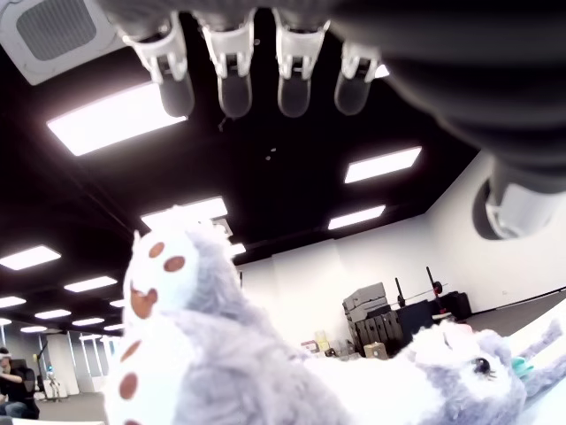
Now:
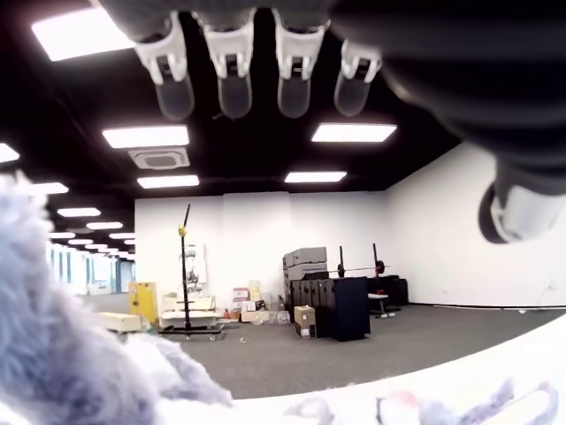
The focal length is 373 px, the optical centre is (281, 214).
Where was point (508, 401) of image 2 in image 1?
[557, 338]
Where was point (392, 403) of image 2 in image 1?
[454, 330]
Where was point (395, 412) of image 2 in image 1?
[458, 335]
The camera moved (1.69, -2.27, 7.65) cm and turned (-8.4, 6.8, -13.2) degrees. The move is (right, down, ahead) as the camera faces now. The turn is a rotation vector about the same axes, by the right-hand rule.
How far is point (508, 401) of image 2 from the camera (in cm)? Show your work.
Match in image 1: (557, 338)
Lens distortion: too large to triangulate
Depth by eye ≈ 22.2 cm
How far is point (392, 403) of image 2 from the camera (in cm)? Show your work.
Match in image 1: (454, 330)
Lens distortion: too large to triangulate
Depth by eye ≈ 13.8 cm
